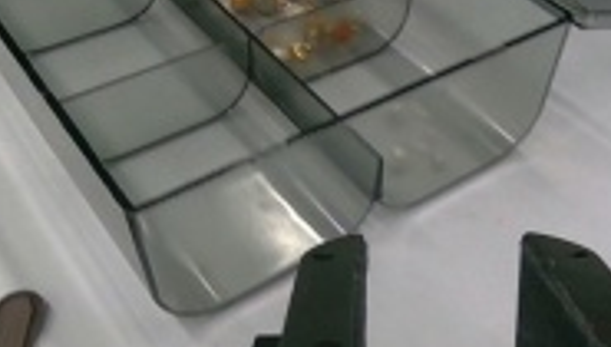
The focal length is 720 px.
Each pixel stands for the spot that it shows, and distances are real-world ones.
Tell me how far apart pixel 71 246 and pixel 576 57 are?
6.84 inches

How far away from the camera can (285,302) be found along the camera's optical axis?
17.4 cm

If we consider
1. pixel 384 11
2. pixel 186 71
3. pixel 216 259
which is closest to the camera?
pixel 216 259

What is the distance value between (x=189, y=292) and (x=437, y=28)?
120 mm

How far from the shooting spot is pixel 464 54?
0.223 metres

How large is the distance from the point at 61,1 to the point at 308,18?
0.260ft

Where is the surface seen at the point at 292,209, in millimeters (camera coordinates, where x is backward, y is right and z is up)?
(-163, -2, -8)

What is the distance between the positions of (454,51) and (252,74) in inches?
2.50

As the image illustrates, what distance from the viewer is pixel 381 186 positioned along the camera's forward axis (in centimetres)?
17.9

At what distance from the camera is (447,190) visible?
0.658 ft

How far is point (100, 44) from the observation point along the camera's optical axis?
0.246 metres

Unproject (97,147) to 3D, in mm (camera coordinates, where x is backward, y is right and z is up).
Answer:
(-202, -55, 7)

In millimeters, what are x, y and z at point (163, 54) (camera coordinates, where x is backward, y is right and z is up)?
(-242, -45, 38)

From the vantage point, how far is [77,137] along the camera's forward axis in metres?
0.149

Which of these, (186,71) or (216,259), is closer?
(216,259)

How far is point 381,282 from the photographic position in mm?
178

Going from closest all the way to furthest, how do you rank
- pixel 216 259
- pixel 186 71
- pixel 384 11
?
pixel 216 259
pixel 186 71
pixel 384 11

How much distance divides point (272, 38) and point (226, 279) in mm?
79

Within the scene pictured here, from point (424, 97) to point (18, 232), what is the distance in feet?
0.357

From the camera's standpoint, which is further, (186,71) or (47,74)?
(47,74)

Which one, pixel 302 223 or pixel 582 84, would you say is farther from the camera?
pixel 582 84

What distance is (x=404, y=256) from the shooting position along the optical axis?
0.605ft

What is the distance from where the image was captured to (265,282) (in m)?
0.176
